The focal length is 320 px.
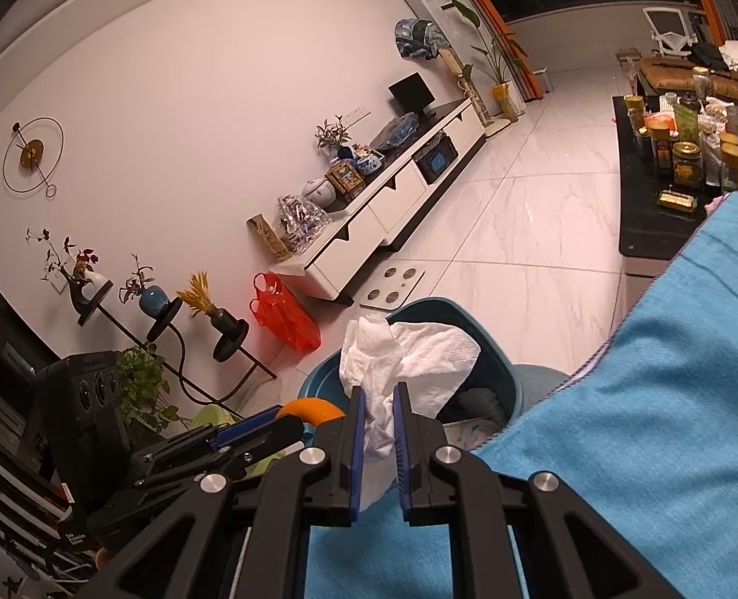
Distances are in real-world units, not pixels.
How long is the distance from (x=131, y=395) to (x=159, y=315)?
364 mm

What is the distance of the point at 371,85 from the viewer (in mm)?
1973

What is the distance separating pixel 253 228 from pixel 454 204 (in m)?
1.18

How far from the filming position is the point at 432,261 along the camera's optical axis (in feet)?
5.10

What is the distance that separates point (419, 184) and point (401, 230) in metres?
0.34

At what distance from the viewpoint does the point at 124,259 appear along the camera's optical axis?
1.18 metres

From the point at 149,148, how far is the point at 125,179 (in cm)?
19.5

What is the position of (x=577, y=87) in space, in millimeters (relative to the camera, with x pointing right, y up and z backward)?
(2178, 2299, -2270)

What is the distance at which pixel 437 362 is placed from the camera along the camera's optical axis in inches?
5.32

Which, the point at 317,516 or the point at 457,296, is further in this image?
the point at 457,296

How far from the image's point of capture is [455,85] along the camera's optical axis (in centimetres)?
247.9

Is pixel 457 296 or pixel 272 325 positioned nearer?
pixel 457 296

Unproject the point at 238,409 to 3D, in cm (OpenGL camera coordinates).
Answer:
(-72.4, -59.7, -157.3)

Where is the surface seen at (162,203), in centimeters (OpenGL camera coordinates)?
(-101.0, 48.4, -127.1)

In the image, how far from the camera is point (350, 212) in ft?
5.20

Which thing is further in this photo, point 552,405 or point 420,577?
point 552,405

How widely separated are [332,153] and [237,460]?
6.496 ft

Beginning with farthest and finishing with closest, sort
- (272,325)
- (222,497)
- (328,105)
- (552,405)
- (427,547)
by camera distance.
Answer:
(328,105)
(272,325)
(552,405)
(427,547)
(222,497)

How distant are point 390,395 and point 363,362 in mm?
20

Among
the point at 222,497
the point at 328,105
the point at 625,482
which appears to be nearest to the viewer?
the point at 222,497

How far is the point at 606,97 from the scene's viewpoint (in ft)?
5.98

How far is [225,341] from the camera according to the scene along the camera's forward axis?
1.42 meters

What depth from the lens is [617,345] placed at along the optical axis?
0.13m
